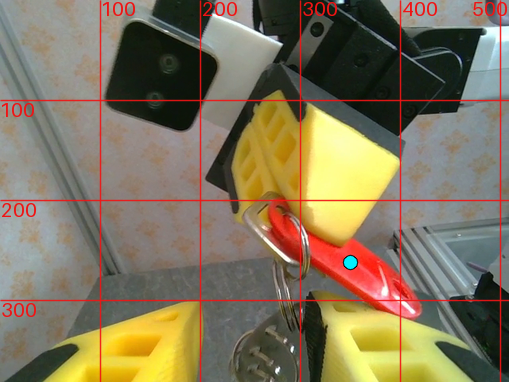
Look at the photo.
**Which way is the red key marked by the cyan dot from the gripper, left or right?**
right

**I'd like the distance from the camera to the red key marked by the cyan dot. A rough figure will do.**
about 8 cm

